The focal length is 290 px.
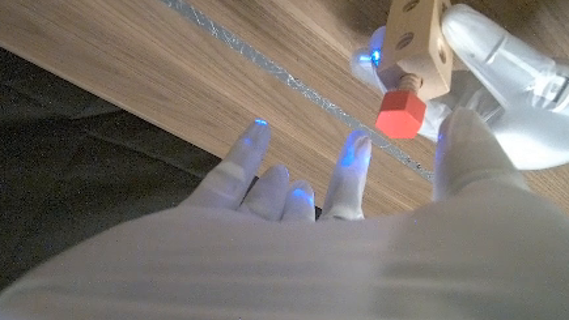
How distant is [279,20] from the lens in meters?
0.333

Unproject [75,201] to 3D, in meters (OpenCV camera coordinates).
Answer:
(-0.308, 0.060, 0.457)

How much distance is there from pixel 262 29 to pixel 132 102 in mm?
282

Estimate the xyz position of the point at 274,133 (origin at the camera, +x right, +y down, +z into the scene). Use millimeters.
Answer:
(-15, -38, 491)

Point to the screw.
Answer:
(400,114)

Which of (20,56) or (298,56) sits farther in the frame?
(20,56)

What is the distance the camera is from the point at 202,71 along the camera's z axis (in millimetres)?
420

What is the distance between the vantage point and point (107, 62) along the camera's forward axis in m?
0.451

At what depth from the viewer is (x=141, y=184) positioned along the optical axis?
0.509 m

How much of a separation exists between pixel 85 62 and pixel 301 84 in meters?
0.317

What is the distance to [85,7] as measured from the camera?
1.265 feet

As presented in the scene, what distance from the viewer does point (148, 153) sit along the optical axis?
1.743 ft

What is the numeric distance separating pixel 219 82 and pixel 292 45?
5.03 inches

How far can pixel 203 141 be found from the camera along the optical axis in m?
0.556

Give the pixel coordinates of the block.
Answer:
(421,28)

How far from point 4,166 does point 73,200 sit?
0.285 feet

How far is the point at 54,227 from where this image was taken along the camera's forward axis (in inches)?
17.07

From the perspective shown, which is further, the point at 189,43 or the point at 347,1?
the point at 189,43

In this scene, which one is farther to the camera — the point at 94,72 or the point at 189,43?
the point at 94,72
